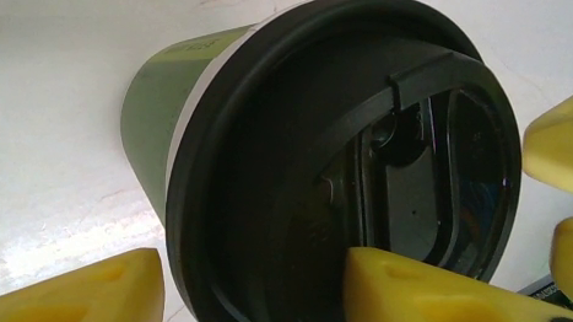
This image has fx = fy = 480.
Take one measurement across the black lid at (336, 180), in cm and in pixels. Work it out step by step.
True size ≈ 7.4 cm
Edge pixels: (183, 296), (486, 69)
Apparent size = √((486 - 183)² + (296 - 69)²) = 379 px
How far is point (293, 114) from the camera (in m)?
0.085
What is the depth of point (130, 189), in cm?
19.8
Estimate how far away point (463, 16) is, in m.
0.275
